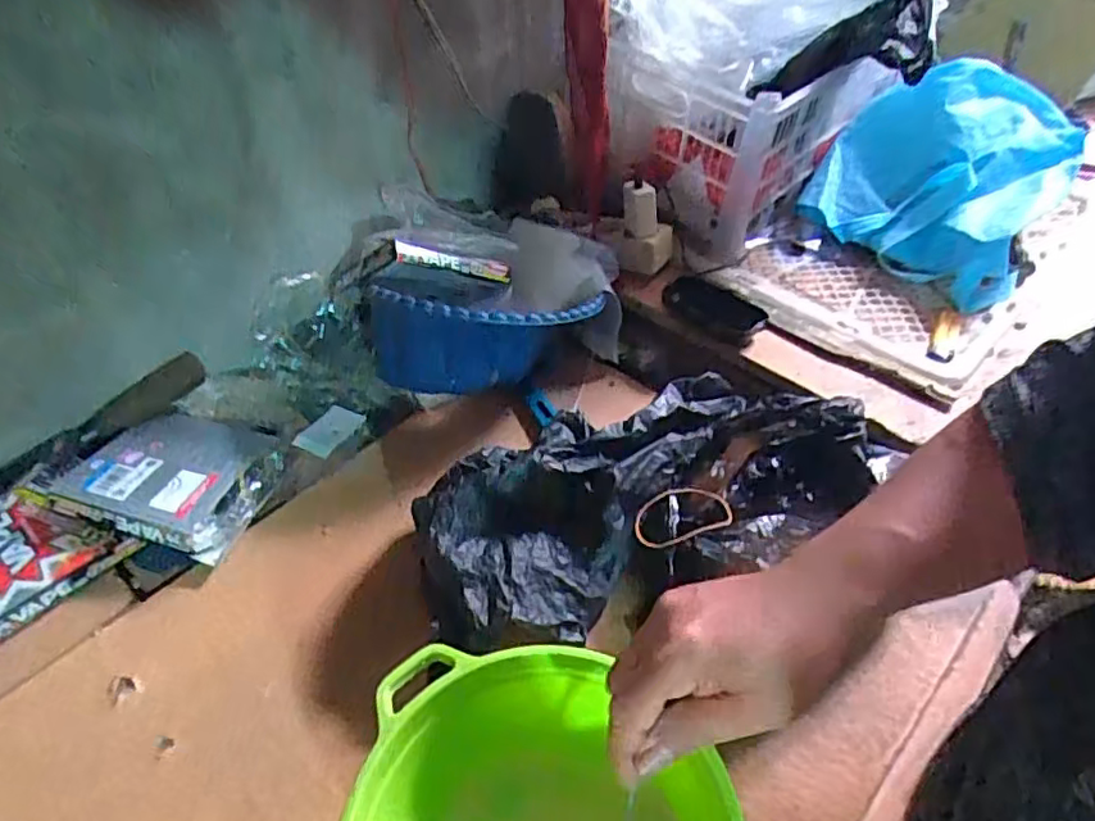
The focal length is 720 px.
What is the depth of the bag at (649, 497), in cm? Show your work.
Opposite edges: (426, 590), (862, 404)
Physical size ≈ 38.7 cm
Apparent size = √((862 − 426)² + (590 − 404)²) = 474 px
Depth = focal length × physical size / apparent size = 720 × 38.7 / 474 = 58.8 cm
